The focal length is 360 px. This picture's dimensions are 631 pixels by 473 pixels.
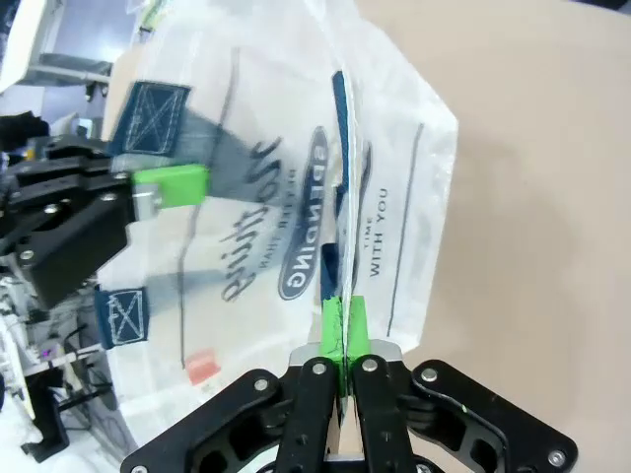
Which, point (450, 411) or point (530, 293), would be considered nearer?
point (450, 411)

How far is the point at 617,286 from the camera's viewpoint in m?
0.264

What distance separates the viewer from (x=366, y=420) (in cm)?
8.4

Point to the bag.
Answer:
[394, 168]

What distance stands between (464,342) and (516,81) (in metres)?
0.277

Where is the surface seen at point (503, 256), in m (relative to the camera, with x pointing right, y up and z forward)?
(0.180, -0.013, 0.321)

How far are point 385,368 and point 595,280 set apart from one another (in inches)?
11.85

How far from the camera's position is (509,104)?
311mm

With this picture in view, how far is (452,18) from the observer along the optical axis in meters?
0.331

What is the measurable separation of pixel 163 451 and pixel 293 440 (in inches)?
1.34

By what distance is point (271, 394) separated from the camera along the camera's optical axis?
0.323ft

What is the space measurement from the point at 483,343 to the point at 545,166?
0.189 meters

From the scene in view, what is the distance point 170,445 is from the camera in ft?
0.253

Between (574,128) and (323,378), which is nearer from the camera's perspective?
(323,378)

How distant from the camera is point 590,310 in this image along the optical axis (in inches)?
10.94

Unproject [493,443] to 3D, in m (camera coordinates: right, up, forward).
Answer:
(0.045, -0.052, 0.075)

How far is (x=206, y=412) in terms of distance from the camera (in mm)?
91

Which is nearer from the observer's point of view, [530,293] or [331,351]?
[331,351]
